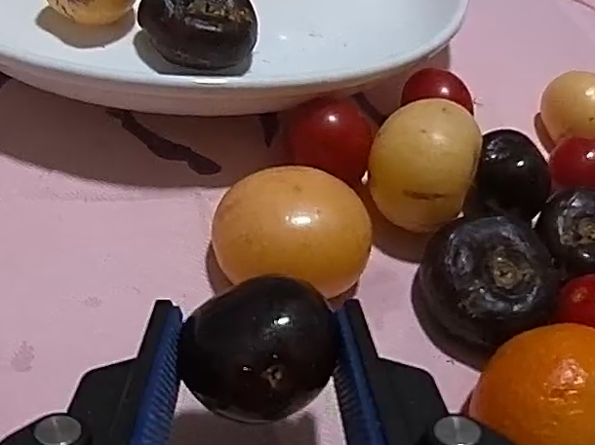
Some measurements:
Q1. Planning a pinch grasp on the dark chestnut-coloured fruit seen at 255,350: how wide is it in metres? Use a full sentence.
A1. To fit around the dark chestnut-coloured fruit seen at 255,350, the fingers should spread 0.031 m.

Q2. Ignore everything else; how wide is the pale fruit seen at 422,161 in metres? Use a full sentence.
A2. The true width of the pale fruit seen at 422,161 is 0.032 m.

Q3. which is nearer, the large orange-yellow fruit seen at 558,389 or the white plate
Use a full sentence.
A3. From the camera's viewpoint, the closer of the large orange-yellow fruit seen at 558,389 and the white plate is the large orange-yellow fruit.

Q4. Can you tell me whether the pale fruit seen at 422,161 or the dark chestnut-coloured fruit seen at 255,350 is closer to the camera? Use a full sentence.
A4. The nearer to the camera, of the pale fruit seen at 422,161 and the dark chestnut-coloured fruit seen at 255,350, is the dark chestnut-coloured fruit.

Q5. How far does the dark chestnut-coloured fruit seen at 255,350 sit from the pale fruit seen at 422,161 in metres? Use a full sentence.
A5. The distance separating the pale fruit seen at 422,161 and the dark chestnut-coloured fruit seen at 255,350 is roughly 0.088 m.

